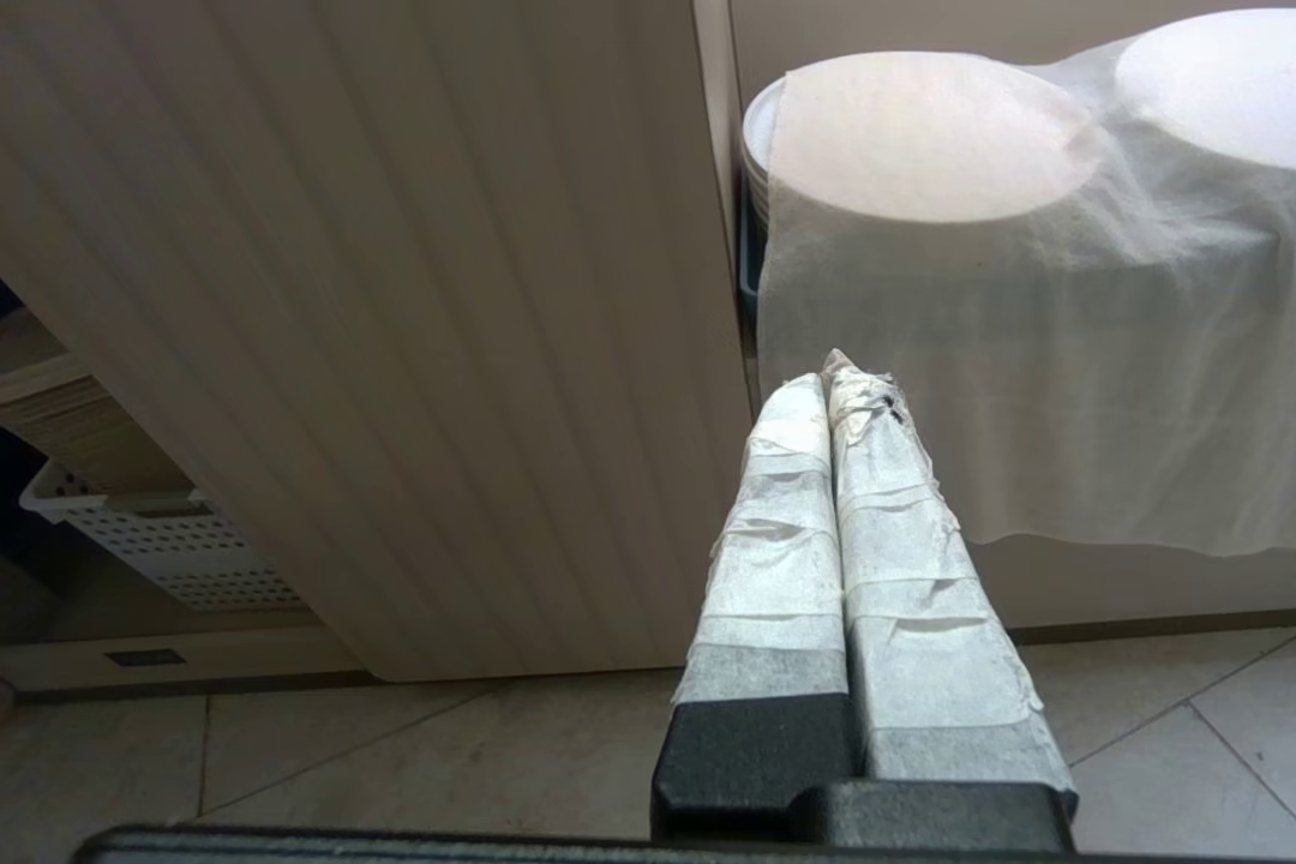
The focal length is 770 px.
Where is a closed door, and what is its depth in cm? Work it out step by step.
Location: (389, 312)
Endpoints: (61, 340), (737, 340)
Size in pixels = 737 - 61 = 676 px
True size ≈ 39.8 cm
Distance = focal length × true size / size in pixels = 770 × 39.8 / 676 = 45.3 cm
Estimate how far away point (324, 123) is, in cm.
35.9
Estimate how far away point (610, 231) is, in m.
0.399
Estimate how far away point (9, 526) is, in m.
0.802
